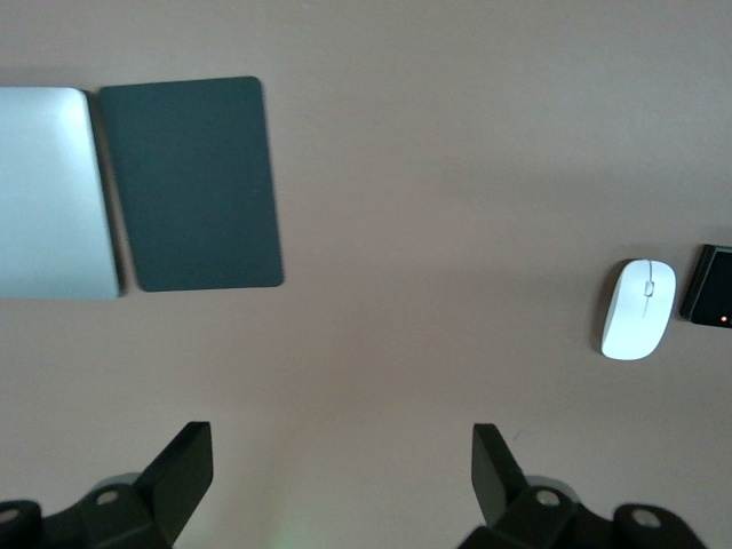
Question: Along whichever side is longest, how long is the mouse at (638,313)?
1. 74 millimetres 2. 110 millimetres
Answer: 2. 110 millimetres

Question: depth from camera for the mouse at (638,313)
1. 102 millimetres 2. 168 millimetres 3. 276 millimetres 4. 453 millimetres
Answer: 4. 453 millimetres

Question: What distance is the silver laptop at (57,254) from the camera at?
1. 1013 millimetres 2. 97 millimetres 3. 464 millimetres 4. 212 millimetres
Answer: 3. 464 millimetres

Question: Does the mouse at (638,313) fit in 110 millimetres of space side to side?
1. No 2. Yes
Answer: 2. Yes

